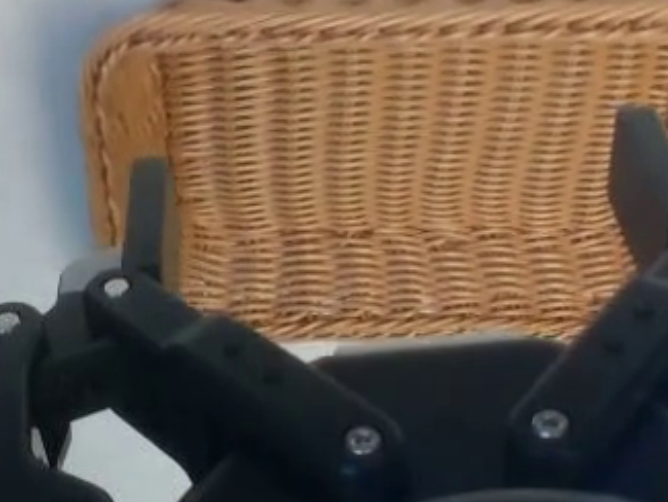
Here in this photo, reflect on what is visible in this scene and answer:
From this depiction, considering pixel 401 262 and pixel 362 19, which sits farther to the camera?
pixel 401 262

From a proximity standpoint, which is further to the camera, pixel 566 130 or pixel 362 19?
pixel 566 130

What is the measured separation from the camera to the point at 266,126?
59.1cm

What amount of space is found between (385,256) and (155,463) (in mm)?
236

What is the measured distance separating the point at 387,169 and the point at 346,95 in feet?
0.161

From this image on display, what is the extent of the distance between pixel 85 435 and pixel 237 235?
0.203 metres

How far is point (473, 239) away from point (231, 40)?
0.203m

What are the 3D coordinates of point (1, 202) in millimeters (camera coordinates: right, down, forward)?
(-170, -25, 631)

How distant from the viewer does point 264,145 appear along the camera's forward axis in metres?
0.598

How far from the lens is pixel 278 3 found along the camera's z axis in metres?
0.529

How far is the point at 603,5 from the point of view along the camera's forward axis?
1.676 feet

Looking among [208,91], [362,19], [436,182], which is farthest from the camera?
[436,182]

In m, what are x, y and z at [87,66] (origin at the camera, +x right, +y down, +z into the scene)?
(-0.099, -0.074, 0.500)

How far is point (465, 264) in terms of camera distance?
64.7 centimetres

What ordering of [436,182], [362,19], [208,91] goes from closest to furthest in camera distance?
[362,19], [208,91], [436,182]

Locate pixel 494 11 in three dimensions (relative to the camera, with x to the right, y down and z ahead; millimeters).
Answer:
(62, -94, 507)

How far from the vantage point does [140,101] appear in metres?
0.557

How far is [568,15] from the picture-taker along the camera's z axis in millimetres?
506

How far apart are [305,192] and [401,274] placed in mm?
68

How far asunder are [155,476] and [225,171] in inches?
10.55

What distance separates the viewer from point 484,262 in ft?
2.127

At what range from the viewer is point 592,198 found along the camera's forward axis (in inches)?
25.16
